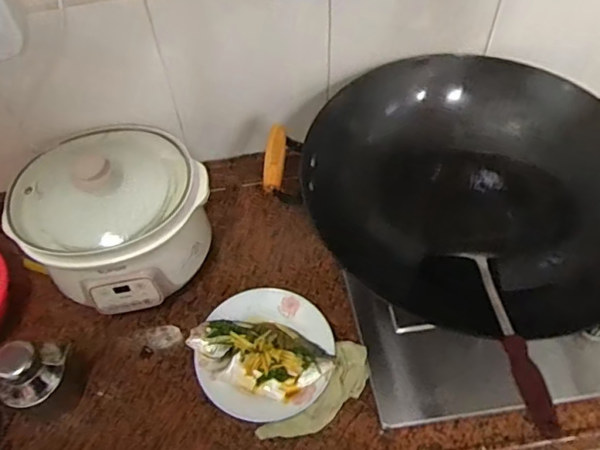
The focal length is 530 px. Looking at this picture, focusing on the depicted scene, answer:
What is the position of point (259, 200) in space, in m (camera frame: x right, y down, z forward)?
(-0.075, -0.045, 0.968)

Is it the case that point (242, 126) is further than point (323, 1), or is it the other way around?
point (242, 126)

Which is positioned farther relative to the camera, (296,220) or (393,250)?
(296,220)

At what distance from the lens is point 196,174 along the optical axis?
0.769 metres

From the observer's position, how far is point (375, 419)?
29.10 inches

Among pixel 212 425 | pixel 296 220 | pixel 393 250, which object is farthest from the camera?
pixel 296 220

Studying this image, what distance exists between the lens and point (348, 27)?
31.15 inches

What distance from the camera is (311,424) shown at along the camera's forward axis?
727mm

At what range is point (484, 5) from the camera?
799 millimetres

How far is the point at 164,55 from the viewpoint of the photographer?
30.50 inches

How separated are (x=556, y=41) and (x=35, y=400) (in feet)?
3.106

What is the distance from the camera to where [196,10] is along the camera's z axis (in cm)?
71.5

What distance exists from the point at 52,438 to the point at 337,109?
2.027 feet

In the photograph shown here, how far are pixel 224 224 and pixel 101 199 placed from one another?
0.863 feet

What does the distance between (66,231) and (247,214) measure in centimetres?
32.8

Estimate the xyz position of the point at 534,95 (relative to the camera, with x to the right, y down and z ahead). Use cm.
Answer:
(31.3, -17.4, 73.6)

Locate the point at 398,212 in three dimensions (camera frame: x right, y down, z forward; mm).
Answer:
(147, -18, 806)

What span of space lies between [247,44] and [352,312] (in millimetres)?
436

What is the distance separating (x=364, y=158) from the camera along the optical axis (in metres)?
0.772

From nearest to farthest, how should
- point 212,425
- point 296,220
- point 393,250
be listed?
point 212,425, point 393,250, point 296,220

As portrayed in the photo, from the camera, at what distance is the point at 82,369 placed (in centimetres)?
78.6

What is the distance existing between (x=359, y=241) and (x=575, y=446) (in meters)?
0.391

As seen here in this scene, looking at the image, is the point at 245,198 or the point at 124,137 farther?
the point at 245,198
